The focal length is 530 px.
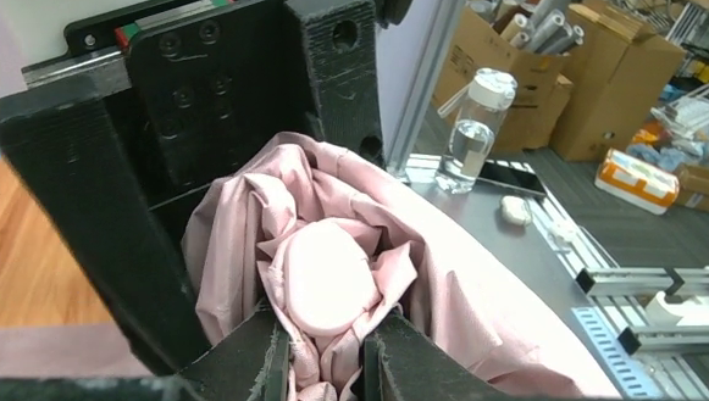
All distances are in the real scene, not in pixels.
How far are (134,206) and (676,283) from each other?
34.57 inches

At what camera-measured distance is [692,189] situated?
295.8cm

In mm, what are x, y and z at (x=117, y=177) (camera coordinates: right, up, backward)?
(-51, 5, -112)

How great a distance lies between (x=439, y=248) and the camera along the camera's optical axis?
0.115m

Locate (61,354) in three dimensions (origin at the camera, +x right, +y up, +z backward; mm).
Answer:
(-281, -148, -487)

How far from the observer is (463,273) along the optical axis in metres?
0.114

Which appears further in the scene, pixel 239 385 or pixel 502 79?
pixel 502 79

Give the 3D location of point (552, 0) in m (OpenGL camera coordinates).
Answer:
(0.941, 0.955, -2.580)

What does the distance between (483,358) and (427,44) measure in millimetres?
741

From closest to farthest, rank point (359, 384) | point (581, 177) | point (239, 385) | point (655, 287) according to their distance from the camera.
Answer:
point (239, 385) < point (359, 384) < point (655, 287) < point (581, 177)

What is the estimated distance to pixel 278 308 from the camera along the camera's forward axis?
0.105 m

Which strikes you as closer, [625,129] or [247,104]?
[247,104]

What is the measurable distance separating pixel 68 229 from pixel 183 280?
0.099ft

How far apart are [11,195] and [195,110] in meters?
0.652

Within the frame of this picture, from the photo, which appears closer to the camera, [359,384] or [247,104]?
[359,384]

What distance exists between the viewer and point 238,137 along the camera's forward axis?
0.475 feet

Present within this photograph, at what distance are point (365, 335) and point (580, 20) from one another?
3.165 m

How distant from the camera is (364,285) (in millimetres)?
103

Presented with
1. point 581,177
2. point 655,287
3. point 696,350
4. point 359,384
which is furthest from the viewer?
point 581,177

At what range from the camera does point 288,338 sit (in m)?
0.098

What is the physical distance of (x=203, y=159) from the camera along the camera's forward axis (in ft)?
0.464

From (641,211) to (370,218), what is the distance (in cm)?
304.2

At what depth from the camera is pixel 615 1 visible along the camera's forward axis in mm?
4259
